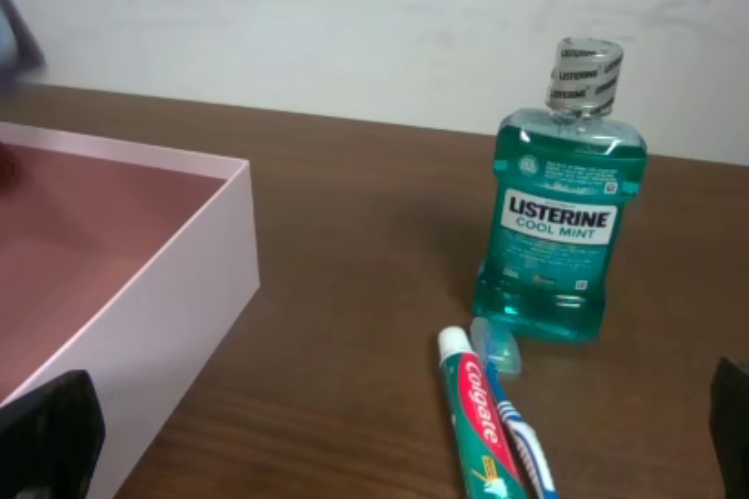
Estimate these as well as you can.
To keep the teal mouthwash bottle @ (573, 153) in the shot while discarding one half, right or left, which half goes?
left
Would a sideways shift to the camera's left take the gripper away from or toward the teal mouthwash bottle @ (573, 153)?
away from
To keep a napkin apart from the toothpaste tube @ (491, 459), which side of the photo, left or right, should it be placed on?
left
